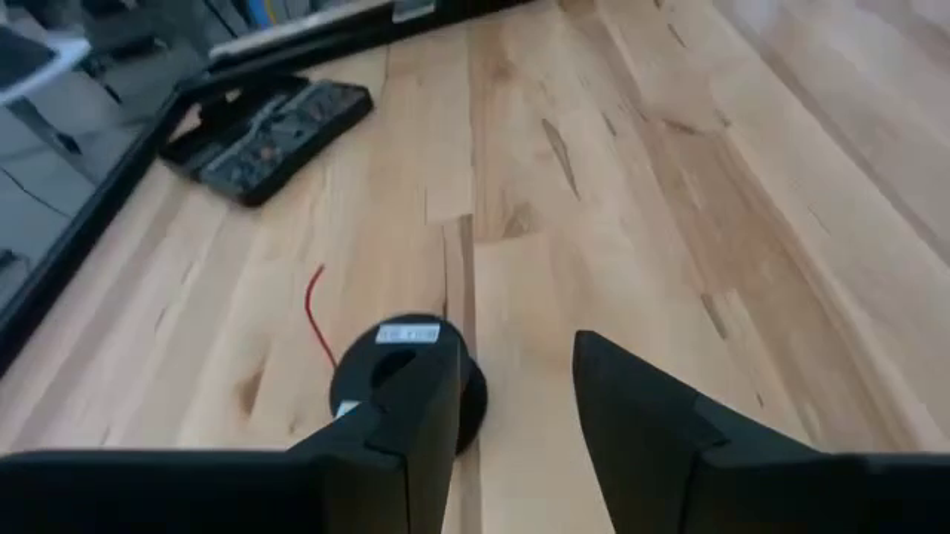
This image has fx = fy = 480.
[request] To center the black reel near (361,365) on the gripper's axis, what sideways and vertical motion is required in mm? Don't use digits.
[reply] left by sixty-six millimetres, down by sixty-four millimetres
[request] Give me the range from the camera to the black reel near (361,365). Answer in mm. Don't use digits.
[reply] two hundred twenty-seven millimetres
